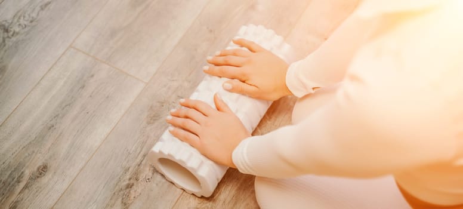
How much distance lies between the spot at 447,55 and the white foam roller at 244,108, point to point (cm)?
Around 42 cm.
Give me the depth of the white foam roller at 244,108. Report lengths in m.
Depth: 1.02 m.
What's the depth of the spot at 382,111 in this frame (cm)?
Roughly 68 cm from the viewpoint.
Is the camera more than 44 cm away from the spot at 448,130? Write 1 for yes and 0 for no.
1
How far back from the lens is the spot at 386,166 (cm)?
Somewhere near 71 cm.
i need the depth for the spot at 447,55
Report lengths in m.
0.67 m from the camera.
